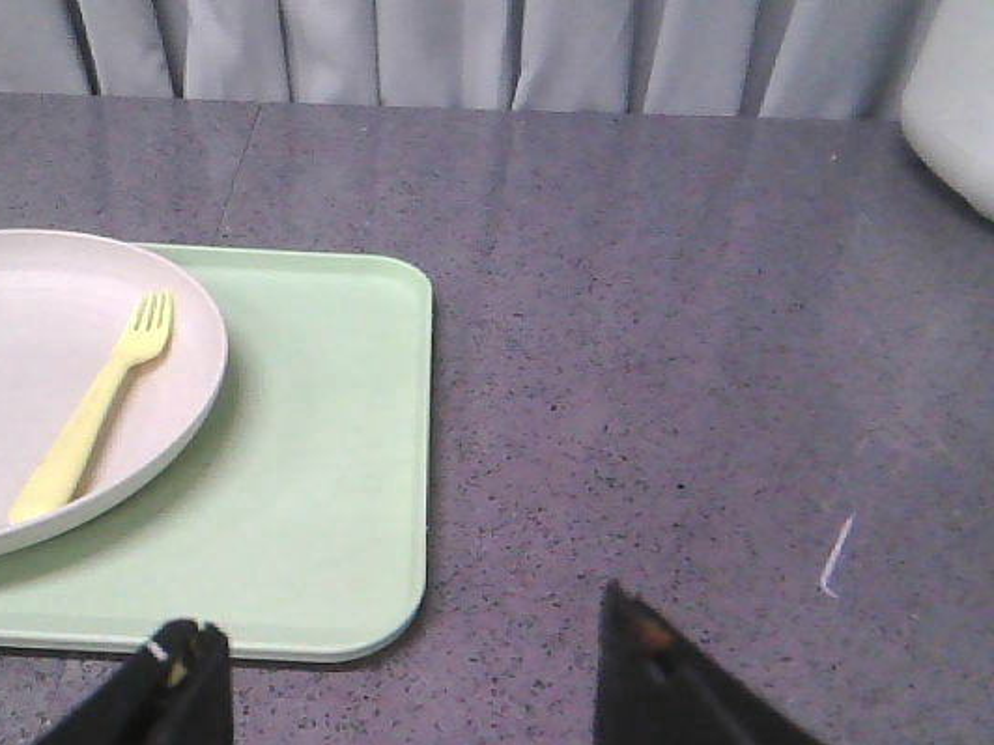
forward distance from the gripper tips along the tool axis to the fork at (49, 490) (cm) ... 23.1
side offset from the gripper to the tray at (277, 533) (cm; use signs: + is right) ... -4.9
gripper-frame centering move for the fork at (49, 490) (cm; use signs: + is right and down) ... -13.8, 7.9
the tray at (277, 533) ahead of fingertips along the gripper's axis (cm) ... 22.6
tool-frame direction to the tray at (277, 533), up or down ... down
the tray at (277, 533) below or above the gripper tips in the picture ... above
